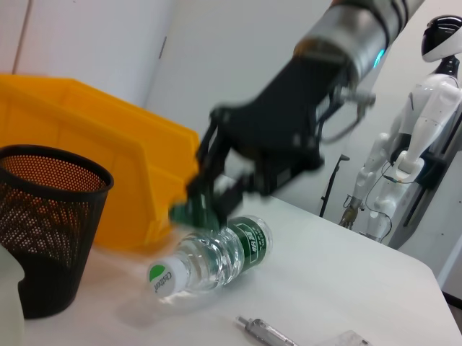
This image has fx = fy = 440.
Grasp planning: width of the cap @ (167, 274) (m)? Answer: 0.033 m
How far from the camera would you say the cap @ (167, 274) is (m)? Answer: 0.365 m
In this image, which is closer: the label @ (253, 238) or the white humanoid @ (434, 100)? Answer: the label
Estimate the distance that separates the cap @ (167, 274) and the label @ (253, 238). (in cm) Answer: 11.9 cm
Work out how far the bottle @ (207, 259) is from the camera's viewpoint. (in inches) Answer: 15.6 in
